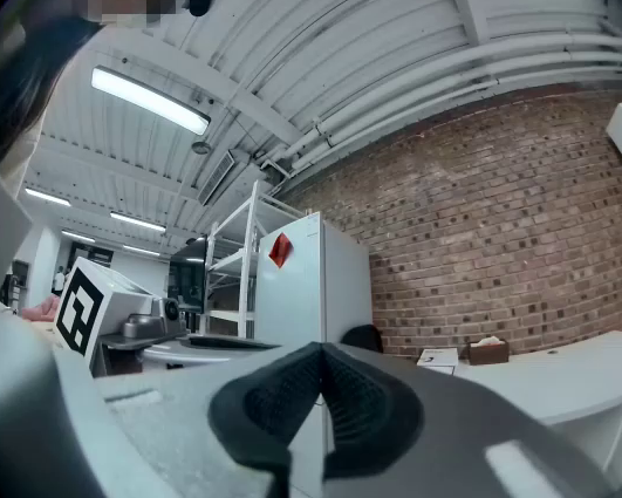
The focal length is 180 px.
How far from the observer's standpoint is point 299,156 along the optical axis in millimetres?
1871

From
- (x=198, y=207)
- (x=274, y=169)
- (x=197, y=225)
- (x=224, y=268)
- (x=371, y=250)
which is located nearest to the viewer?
(x=371, y=250)

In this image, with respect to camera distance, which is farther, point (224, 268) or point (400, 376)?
point (224, 268)

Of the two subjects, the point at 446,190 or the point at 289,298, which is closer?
the point at 289,298

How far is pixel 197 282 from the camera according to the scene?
4.934 feet

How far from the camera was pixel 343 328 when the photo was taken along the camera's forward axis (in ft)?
2.67

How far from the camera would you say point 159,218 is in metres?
3.37

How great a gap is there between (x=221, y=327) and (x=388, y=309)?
2.88m

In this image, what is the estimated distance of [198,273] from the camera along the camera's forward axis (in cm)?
151.1

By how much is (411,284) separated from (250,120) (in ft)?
7.32

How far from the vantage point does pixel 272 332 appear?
0.88 metres

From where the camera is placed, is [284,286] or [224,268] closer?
[284,286]

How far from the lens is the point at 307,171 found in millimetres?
2101

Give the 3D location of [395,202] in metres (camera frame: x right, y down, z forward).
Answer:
(0.642, -0.364, 1.257)

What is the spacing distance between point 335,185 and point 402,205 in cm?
74.6

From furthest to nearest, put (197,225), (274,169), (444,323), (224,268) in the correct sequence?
(197,225), (274,169), (224,268), (444,323)

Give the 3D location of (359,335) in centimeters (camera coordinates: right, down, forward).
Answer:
(24.2, 44.3, 82.9)

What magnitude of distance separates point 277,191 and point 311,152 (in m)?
0.74

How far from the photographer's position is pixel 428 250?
40.01 inches

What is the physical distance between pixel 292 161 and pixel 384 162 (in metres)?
1.02

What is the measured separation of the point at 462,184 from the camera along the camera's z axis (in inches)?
36.91

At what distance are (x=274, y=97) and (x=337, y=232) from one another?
5.199 ft

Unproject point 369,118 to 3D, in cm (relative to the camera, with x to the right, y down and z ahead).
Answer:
(48.4, -111.7, 128.2)
